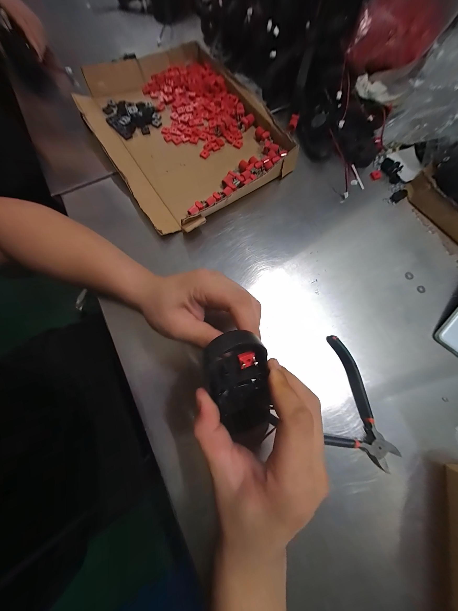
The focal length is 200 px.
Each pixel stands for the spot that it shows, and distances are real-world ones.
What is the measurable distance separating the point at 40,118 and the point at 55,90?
0.105 metres

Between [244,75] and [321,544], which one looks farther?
[244,75]

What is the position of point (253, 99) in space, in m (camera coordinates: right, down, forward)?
(0.046, -0.383, 0.366)

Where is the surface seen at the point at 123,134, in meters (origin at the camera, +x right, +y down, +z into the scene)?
(-0.181, -0.294, 0.338)

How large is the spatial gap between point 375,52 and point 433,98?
0.471 ft

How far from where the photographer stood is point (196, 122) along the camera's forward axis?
1.156 ft

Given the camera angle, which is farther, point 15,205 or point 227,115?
point 227,115

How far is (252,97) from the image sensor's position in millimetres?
366

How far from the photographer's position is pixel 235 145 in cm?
34.4

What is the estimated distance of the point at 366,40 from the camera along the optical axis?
0.339m

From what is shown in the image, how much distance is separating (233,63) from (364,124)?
0.277m

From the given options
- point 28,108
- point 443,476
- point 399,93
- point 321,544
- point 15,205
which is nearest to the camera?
point 443,476

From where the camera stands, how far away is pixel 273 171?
30.2 cm

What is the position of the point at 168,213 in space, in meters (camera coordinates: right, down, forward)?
(-0.094, -0.143, 0.307)

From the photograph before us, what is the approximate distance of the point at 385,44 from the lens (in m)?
0.341

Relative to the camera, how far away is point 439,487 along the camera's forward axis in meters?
0.221

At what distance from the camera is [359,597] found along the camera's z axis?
269 mm

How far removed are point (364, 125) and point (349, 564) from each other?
0.699 metres

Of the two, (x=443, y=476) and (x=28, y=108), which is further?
(x=28, y=108)

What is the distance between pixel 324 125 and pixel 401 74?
0.627ft

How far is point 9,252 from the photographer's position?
9.68 inches

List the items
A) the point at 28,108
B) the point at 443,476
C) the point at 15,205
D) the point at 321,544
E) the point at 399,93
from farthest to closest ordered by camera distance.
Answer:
1. the point at 28,108
2. the point at 399,93
3. the point at 321,544
4. the point at 15,205
5. the point at 443,476

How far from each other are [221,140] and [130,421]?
685 mm
